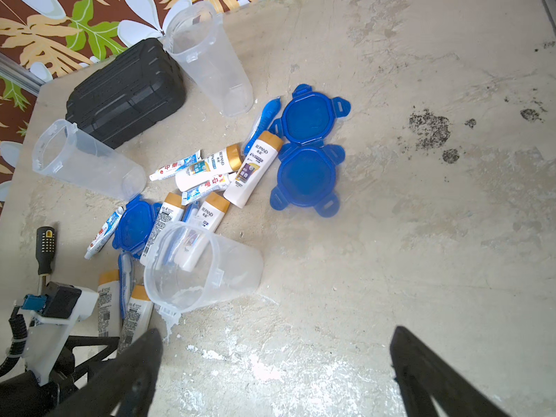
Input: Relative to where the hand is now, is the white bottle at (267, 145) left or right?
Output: left
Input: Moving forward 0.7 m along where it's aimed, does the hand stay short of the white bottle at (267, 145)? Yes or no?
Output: no
